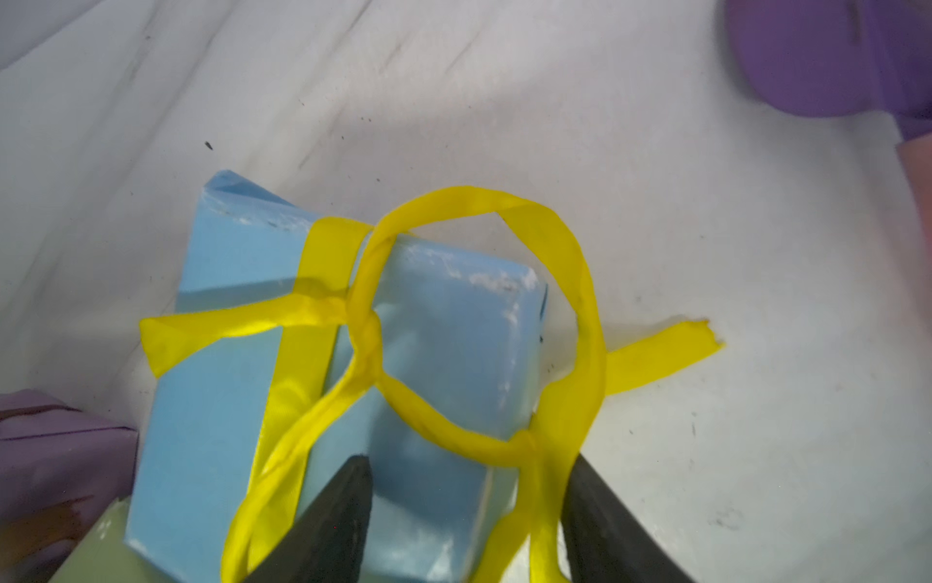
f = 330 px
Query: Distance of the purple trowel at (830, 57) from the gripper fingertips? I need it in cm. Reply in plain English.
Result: The fingertips are 19.1 cm from the purple trowel at (830, 57).
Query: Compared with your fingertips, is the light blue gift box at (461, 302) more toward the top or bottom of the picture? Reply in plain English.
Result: The light blue gift box at (461, 302) is closer to the top edge than the fingertips.
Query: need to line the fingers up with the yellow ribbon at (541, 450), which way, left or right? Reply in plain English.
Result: Easy: right.
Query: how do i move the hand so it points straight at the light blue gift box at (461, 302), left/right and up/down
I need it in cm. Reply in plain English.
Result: Shift 0.0 cm left and 4.2 cm up.
